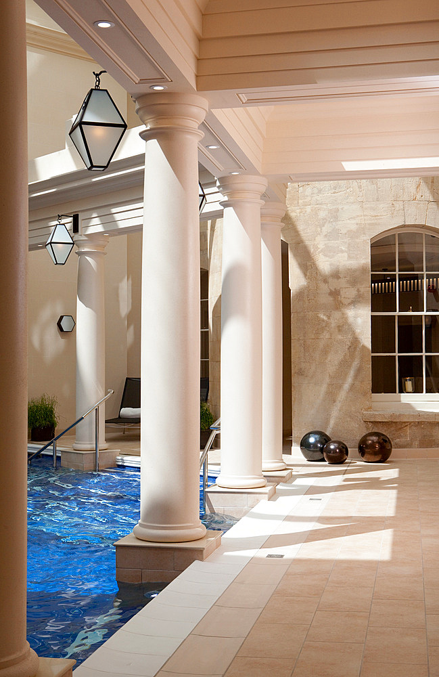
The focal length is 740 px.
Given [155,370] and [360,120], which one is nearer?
[155,370]

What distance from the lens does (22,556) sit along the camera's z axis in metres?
2.60

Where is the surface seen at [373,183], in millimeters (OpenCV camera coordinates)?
(2395, -2421, 11469)

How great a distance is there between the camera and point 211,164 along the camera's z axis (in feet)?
22.9

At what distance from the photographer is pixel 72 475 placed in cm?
1078

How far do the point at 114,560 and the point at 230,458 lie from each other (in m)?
1.90

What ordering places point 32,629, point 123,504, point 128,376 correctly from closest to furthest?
point 32,629 → point 123,504 → point 128,376

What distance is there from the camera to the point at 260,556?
212 inches

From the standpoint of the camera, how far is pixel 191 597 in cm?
435

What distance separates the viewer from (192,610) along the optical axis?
4105 millimetres

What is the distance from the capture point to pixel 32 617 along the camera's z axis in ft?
14.8

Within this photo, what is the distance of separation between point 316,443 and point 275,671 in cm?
765

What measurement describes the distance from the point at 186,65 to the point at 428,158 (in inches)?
137

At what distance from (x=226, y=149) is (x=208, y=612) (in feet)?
13.3

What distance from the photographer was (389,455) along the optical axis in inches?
420

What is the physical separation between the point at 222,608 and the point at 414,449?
7.60 meters

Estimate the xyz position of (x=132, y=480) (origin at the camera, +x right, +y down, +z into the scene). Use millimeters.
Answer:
(-1230, 1998, 10367)

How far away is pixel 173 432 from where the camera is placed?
16.8 feet

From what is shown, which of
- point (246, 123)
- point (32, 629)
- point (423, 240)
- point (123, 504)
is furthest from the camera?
point (423, 240)

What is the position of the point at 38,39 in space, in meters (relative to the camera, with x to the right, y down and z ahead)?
(-3.63, -6.00, 14.78)

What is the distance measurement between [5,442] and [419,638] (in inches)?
89.4

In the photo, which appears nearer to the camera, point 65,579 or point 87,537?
point 65,579

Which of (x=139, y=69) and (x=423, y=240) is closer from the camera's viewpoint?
(x=139, y=69)
